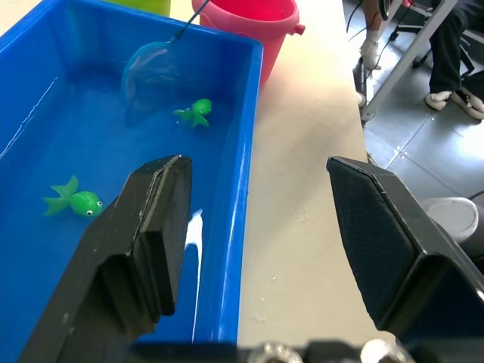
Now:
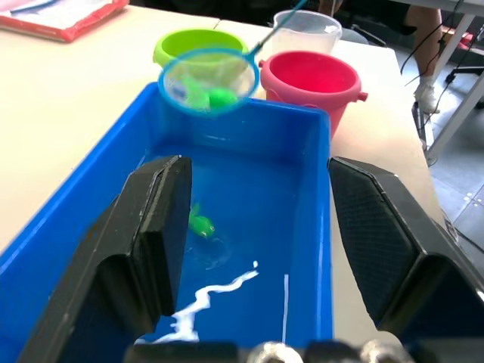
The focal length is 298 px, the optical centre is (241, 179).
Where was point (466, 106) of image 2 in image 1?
[403, 63]
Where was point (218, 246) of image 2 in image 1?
hidden
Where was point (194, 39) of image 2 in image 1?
out of view
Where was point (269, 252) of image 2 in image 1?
[193, 186]
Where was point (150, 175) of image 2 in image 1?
on the gripper
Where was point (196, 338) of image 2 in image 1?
hidden
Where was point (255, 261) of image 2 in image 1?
hidden
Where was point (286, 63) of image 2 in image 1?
out of view
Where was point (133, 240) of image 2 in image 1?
on the gripper
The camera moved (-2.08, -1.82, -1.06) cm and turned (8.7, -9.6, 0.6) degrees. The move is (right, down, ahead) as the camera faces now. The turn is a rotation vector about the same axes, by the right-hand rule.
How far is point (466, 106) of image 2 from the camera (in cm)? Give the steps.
Same point in image 1: (403, 63)
Lens distortion: too large to triangulate
Estimated depth: about 98.4 cm
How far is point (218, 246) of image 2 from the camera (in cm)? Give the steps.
Same point in image 1: hidden, so can't triangulate
Estimated depth: about 24.4 cm
